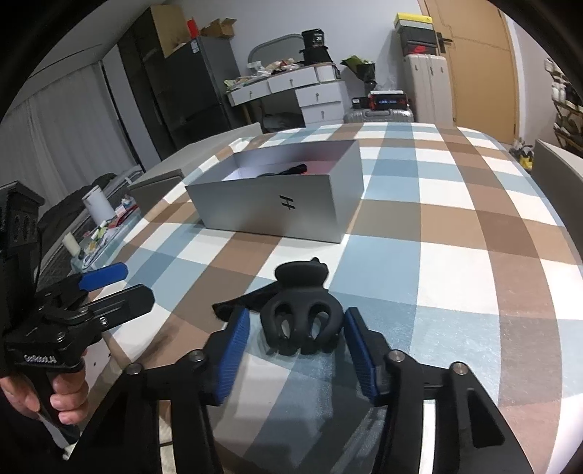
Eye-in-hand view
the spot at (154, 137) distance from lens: 2099mm.
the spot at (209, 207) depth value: 239mm.
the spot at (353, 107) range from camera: 1284mm.
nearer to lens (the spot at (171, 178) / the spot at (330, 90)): The spot at (171, 178).
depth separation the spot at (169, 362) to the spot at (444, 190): 74mm.
